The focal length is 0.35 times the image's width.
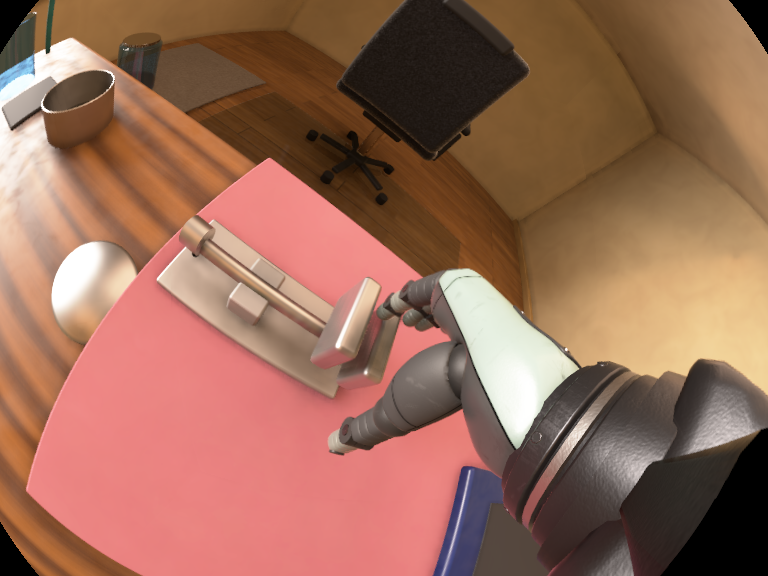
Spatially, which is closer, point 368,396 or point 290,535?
point 290,535

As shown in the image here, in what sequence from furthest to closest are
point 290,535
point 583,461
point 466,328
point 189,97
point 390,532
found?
point 189,97
point 390,532
point 290,535
point 466,328
point 583,461

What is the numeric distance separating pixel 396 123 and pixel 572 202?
2.919 metres

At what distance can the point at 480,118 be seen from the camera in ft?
8.899

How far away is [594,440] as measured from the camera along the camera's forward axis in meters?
0.040

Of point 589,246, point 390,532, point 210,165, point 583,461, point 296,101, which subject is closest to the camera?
point 583,461

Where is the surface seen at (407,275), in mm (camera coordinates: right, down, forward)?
(34, -18, 386)

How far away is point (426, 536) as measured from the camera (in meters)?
0.223

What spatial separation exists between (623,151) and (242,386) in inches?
167.24

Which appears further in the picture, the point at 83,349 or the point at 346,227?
the point at 346,227

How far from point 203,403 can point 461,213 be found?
2.617 m

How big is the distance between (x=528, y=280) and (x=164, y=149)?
3.176m

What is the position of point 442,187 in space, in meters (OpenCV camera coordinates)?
(0.571, -0.982, 2.483)

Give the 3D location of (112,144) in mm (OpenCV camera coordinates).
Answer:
(-332, -176, 176)

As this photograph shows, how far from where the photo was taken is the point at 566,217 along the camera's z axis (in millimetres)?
2756

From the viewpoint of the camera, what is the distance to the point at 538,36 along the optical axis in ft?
5.576

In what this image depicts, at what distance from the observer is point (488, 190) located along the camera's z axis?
340.2cm

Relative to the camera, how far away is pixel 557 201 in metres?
3.048

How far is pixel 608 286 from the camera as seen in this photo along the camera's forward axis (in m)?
1.840

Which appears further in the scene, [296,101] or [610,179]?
[610,179]

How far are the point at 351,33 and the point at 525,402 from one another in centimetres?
381.7

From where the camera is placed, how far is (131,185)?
0.188 meters

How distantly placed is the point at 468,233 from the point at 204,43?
3099 millimetres
